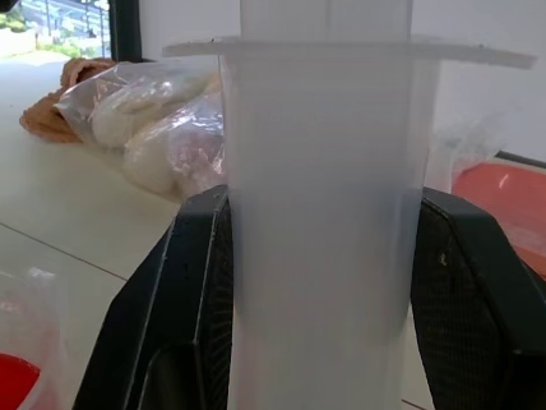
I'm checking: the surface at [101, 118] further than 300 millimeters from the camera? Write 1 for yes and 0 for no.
1

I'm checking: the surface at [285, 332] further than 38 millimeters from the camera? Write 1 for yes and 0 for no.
1

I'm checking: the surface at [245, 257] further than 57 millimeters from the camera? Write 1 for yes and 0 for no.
1

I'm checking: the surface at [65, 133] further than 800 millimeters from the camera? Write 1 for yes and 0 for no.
0

